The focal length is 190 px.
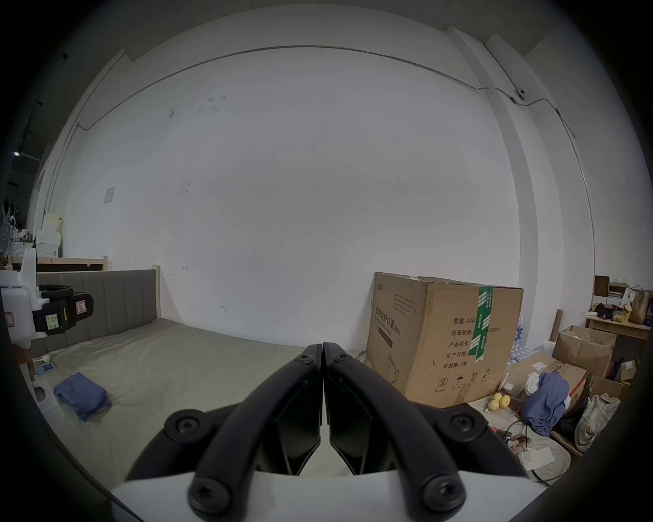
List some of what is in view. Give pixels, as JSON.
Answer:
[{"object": "blue short-sleeved shirt", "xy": [83, 394]}]

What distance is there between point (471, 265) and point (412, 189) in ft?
2.31

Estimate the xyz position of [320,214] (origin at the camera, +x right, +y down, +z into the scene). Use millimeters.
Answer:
(-35, -283, 1137)

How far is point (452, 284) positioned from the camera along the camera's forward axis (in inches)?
20.78

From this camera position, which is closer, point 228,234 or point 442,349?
point 442,349

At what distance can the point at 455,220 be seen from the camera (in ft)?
3.79

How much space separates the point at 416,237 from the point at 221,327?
1.40 m

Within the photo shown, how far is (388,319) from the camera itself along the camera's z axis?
2.730 feet

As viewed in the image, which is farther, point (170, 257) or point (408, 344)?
point (170, 257)

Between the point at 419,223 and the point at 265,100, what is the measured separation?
1492 millimetres

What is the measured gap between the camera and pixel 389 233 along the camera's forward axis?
1.15 metres

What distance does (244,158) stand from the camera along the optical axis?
1124 millimetres

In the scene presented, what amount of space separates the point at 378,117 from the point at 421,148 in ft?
1.29

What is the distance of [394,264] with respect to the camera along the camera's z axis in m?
1.15

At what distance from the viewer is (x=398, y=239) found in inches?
45.21

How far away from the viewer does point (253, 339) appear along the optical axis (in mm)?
1114

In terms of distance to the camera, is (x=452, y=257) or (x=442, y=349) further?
(x=452, y=257)

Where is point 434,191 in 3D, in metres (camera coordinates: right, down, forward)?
(0.744, -0.489, 1.151)
